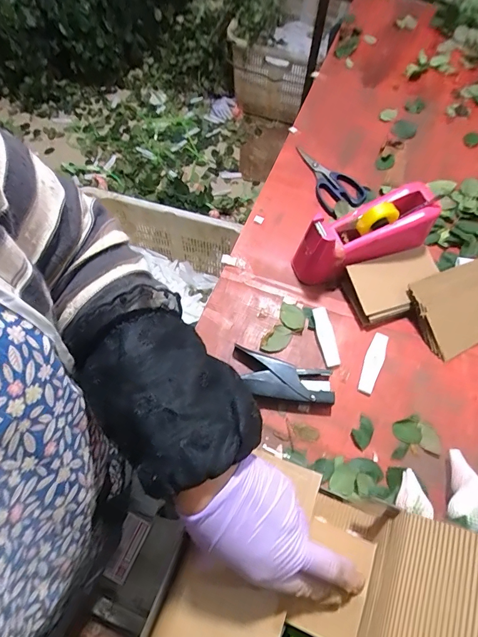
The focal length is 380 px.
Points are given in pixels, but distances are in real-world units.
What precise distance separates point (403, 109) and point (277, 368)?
0.638 metres

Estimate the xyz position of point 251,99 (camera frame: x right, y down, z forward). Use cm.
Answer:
(5.7, -97.6, 167.7)

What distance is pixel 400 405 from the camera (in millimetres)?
520

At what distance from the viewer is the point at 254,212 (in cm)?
63.2

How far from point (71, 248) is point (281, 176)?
1.583 feet

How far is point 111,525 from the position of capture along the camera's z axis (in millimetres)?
385

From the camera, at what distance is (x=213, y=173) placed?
1.683 metres

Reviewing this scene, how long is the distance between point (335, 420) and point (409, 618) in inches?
9.65

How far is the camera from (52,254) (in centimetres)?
27.3

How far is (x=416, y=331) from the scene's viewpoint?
0.563m

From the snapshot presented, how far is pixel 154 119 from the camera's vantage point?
1757mm

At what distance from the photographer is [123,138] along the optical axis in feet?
5.678

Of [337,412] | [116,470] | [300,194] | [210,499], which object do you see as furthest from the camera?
[300,194]

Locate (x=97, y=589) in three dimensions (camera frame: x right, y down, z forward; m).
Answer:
(-0.158, 0.302, 0.420)

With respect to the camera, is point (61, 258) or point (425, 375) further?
point (425, 375)

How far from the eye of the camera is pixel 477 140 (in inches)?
27.81

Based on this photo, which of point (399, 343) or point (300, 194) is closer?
point (399, 343)

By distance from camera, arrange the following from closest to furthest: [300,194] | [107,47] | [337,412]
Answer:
1. [337,412]
2. [300,194]
3. [107,47]

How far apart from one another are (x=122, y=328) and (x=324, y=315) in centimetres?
36.1

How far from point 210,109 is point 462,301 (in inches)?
65.24

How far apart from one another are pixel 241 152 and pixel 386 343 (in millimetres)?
1445

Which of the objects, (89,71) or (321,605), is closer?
(321,605)

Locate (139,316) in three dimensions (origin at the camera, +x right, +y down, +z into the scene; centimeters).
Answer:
(-7.5, -0.2, 28.4)
